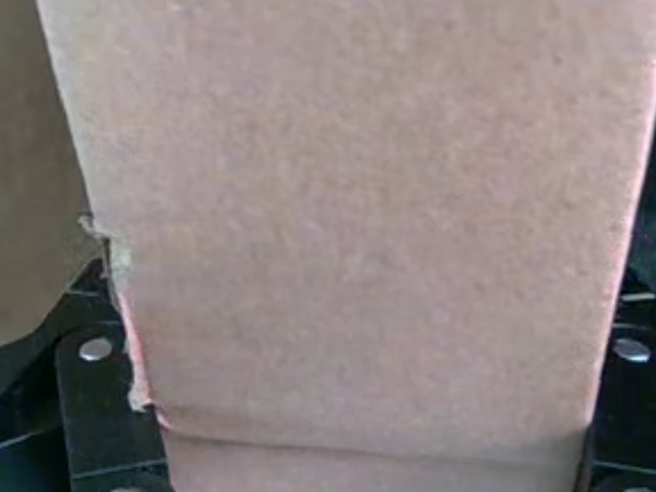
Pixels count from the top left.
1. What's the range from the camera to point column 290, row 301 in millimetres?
113
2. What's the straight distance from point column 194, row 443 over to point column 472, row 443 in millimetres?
35
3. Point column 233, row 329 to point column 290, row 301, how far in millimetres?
8
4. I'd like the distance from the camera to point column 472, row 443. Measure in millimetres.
123
